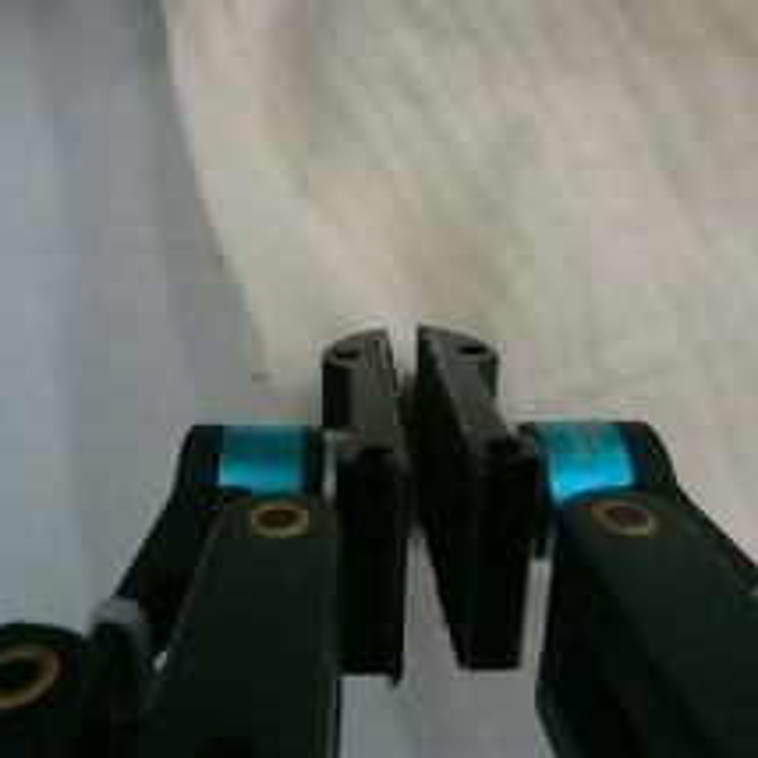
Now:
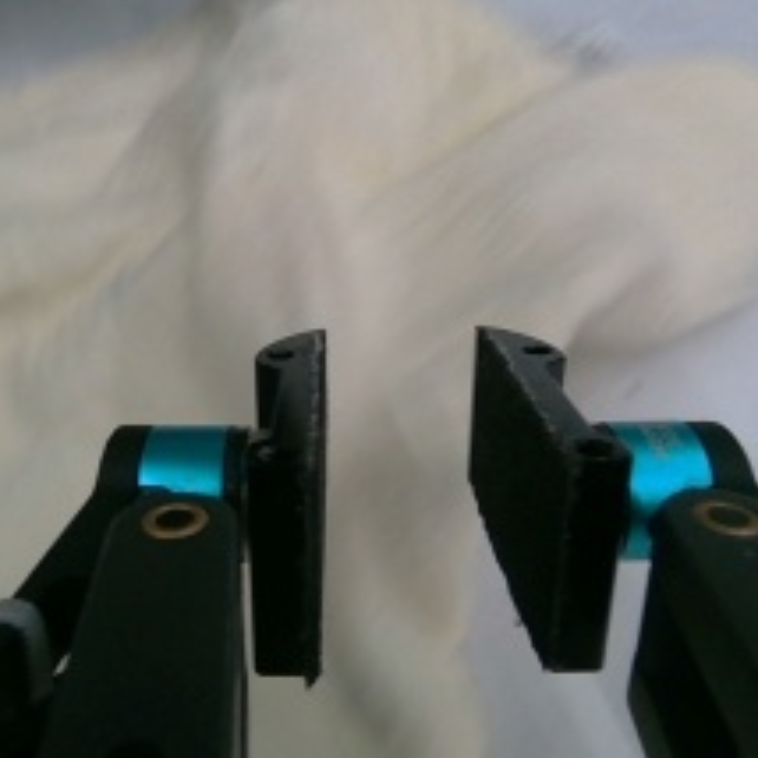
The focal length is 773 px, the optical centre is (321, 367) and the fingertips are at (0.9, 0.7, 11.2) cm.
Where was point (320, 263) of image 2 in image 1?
[305, 262]
